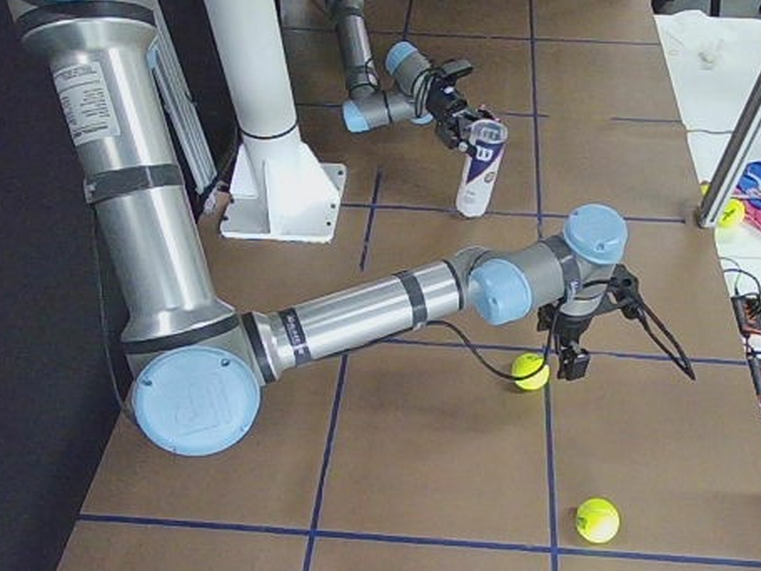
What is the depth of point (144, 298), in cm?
59.7
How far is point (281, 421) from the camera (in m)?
1.142
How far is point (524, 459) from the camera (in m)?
1.099
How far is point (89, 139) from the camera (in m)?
0.559
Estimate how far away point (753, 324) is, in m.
1.367
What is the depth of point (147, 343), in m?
0.594
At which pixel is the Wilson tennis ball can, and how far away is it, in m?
(488, 136), 1.291 m
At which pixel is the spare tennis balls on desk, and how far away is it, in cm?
(731, 216), 155.2 cm
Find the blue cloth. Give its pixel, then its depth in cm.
(760, 182), 167.0 cm
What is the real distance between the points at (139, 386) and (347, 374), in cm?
62.6
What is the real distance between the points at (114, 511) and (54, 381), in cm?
25.8
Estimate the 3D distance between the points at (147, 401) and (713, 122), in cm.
184.4
